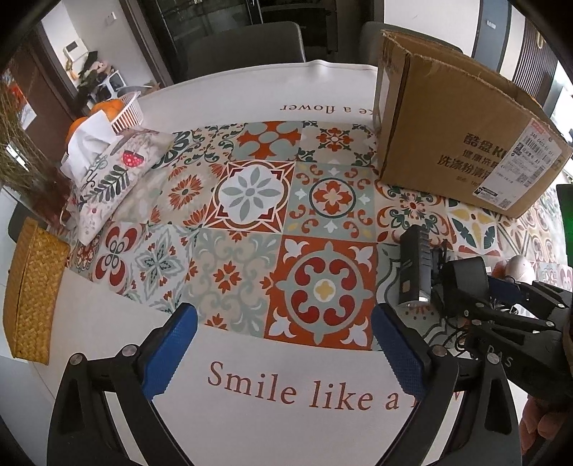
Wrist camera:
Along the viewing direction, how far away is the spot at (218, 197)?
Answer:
24.9 cm.
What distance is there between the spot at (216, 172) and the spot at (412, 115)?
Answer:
23.6 cm.
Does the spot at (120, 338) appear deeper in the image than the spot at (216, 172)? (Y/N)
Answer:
N.
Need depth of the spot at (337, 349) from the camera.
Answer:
16.7 cm.
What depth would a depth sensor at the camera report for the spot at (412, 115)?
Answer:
13.5 cm.
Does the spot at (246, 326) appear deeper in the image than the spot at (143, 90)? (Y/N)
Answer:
N.
